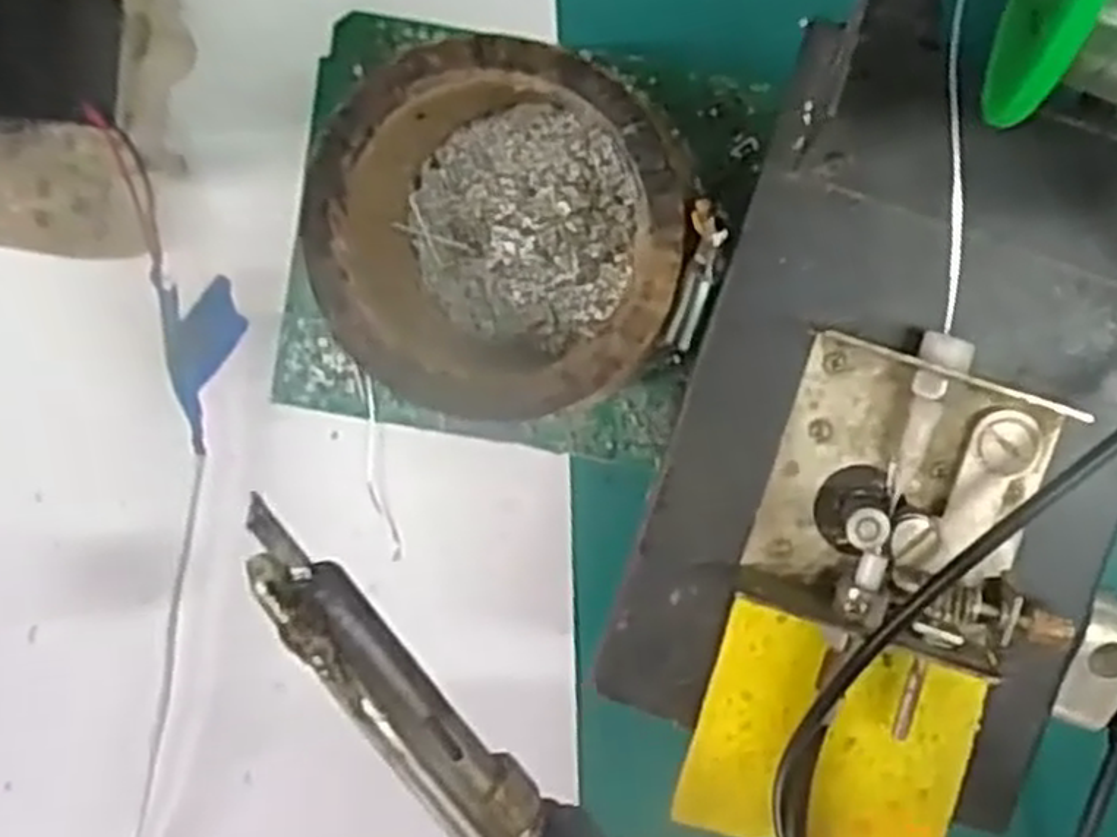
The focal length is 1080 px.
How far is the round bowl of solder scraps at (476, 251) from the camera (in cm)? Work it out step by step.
Edge pixels: (299, 229), (703, 229)
True size ≈ 11.2 cm
Size in pixels = 703 − 299 = 404 px
Distance = focal length × true size / size in pixels = 1080 × 11.2 / 404 = 29.9 cm
